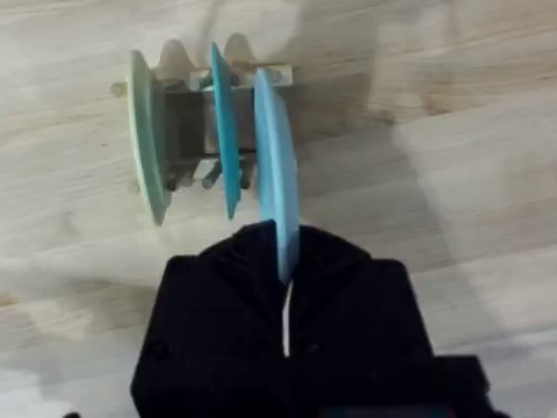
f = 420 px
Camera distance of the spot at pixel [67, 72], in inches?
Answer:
The spot at pixel [67, 72] sits about 13.1 in away.
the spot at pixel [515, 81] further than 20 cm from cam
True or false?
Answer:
true
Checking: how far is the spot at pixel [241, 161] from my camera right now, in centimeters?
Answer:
The depth is 33.8 cm.
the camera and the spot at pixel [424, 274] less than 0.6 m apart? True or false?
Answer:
true
